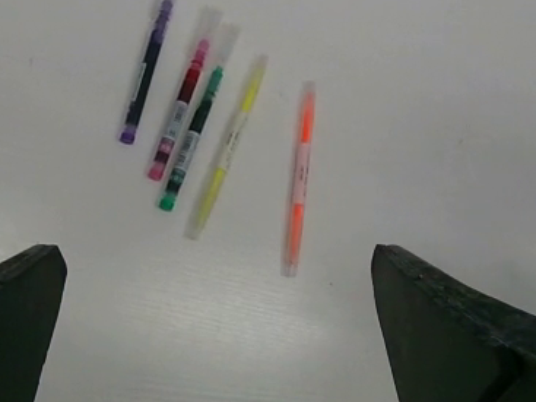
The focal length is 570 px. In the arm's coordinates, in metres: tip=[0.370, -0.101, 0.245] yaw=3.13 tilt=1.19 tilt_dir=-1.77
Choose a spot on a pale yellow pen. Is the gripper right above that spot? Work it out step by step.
Pale yellow pen: at (257, 72)
Spot straight below the gripper: (78, 308)
Error right in the image ≈ 0.123 m
Error up in the image ≈ 0.179 m
Image right, in the arm's axes = (cos(yaw), sin(yaw)) = (cos(3.13), sin(3.13)) = (-1.000, 0.012)
Image up, in the arm's axes = (-sin(yaw), cos(yaw)) = (-0.012, -1.000)
Move = error right × image right + error up × image up = 0.123 × (-1.000, 0.012) + 0.179 × (-0.012, -1.000) = (-0.125, -0.178) m
Goal = tip + move = (0.370, -0.101) + (-0.125, -0.178) = (0.245, -0.279) m
Length of the move = √((-0.125)² + (-0.178)²) = 0.218 m
Lined up (within 0.02 m)? 0.218 ≥ 0.02, so no
